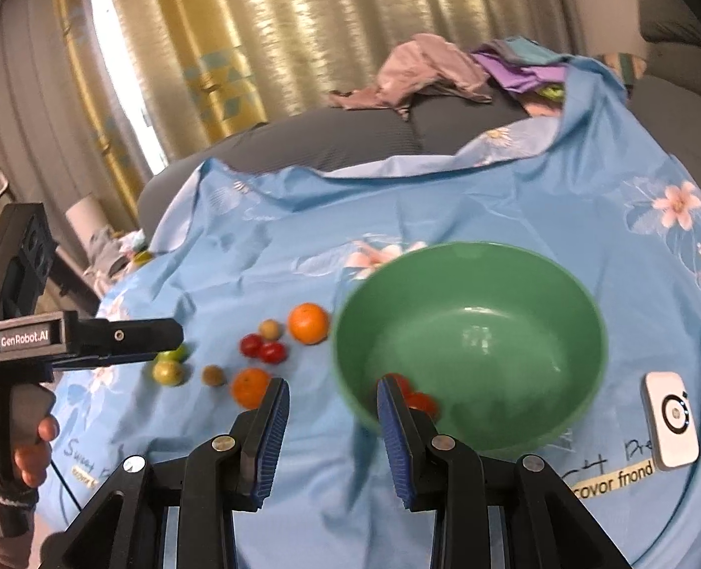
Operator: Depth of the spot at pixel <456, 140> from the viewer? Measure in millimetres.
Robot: 577 millimetres
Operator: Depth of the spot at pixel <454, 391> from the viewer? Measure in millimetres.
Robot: 237 millimetres
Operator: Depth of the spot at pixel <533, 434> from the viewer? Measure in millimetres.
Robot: 178 millimetres
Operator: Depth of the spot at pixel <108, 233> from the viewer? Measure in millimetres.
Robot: 720 millimetres
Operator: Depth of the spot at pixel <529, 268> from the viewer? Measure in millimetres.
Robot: 245 millimetres
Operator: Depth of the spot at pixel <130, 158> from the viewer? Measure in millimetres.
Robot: 917 millimetres
